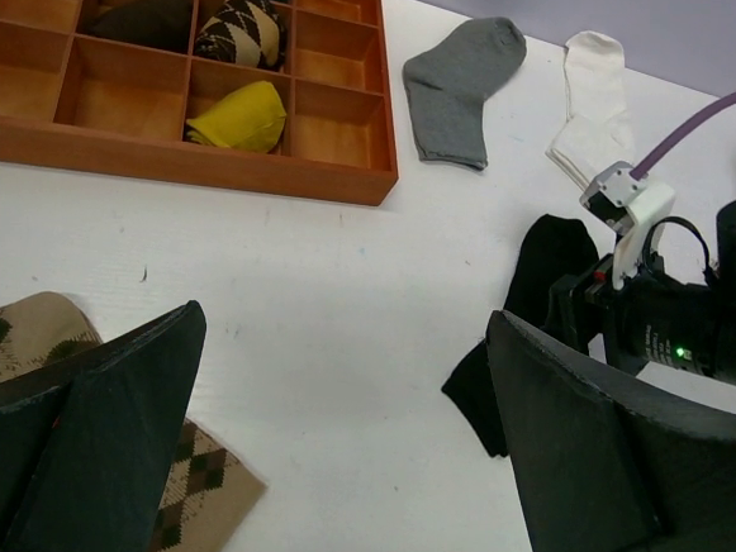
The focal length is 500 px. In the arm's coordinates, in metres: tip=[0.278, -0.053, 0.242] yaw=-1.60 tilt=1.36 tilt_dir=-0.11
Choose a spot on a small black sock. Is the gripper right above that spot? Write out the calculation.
Small black sock: at (559, 250)
Going straight down, the gripper lands at: (241, 424)
Error right in the picture ≈ 0.294 m
Error up in the picture ≈ 0.185 m
Picture right, in the arm's axes = (cos(yaw), sin(yaw)) = (cos(-1.60), sin(-1.60)) = (-0.029, -1.000)
Picture up, in the arm's axes = (-sin(yaw), cos(yaw)) = (1.000, -0.029)
Move = error right * picture right + error up * picture up = 0.294 * (-0.029, -1.000) + 0.185 * (1.000, -0.029) = (0.176, -0.299) m
Goal = tip + move = (0.278, -0.053) + (0.176, -0.299) = (0.454, -0.352) m
Distance to move = sqrt(0.176^2 + (-0.299)^2) = 0.347 m
Lined up (within 0.02 m)? 0.347 >= 0.02, so no
